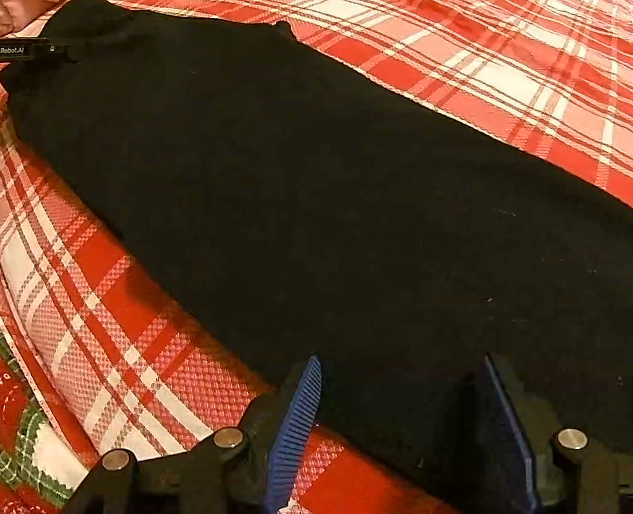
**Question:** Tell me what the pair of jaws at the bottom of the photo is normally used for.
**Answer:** gripping and holding objects

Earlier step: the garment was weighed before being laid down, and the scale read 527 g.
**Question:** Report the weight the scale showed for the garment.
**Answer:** 527 g

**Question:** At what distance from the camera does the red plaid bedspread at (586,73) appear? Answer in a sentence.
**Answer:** The camera sees the red plaid bedspread at (586,73) at a depth of 268 millimetres.

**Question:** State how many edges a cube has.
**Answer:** 12

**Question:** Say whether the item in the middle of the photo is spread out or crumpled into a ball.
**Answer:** spread out

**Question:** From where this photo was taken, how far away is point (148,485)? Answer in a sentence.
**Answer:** Point (148,485) appears at a camera distance of 68 millimetres.

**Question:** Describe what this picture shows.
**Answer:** A long piece of black fabric lies across a red and white plaid cover, with a gripper reaching in from the bottom edge.

